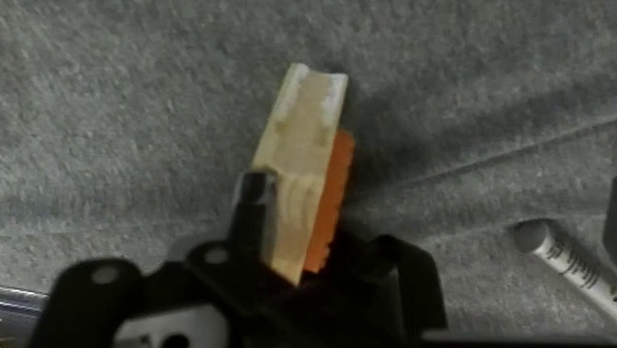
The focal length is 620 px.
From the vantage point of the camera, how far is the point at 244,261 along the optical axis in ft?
0.382

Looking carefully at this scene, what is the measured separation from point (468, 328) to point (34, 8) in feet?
0.702

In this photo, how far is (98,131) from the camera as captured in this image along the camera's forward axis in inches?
8.33

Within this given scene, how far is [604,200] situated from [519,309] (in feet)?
0.225

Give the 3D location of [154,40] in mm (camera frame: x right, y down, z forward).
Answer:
(-47, -41, 187)

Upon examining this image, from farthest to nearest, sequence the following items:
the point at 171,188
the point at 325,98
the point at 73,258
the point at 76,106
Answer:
the point at 73,258, the point at 171,188, the point at 76,106, the point at 325,98

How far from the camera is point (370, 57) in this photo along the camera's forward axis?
0.616 ft

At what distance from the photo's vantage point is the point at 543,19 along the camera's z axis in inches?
6.97

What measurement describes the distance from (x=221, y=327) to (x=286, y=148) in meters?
0.065

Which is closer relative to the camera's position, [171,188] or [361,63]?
[361,63]

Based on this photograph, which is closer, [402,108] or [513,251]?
[402,108]

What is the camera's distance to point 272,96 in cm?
19.9

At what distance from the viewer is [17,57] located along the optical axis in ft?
0.635

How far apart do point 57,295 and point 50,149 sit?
12.5 centimetres

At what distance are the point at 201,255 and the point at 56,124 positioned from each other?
0.384ft

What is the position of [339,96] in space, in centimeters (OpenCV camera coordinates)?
(0.9, -2.3, 18.2)

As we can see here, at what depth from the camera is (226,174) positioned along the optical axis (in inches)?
8.74

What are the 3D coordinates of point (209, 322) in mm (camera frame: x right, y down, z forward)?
(-18, 26, 115)

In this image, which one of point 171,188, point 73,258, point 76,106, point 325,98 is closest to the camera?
point 325,98

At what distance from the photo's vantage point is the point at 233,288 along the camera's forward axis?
0.354 feet

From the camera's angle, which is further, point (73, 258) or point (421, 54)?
point (73, 258)

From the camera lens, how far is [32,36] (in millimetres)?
188

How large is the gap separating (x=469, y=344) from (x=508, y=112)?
119mm
